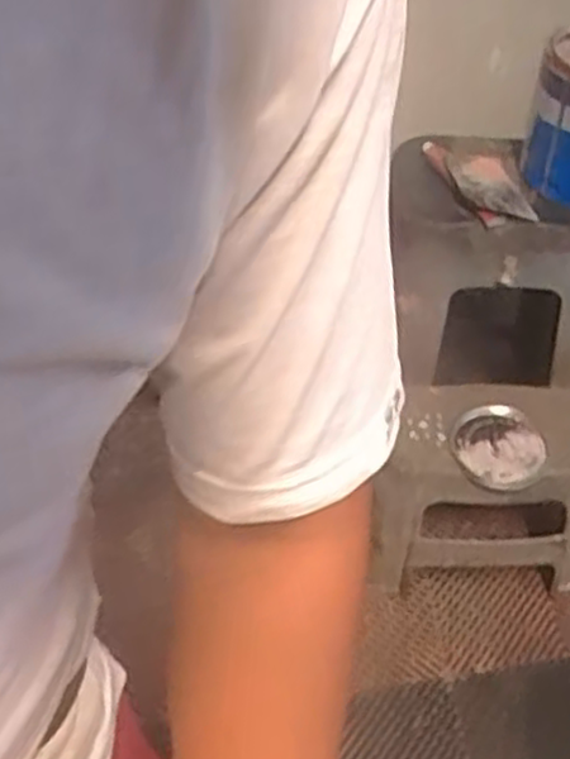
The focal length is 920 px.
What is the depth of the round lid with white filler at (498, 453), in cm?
141.7
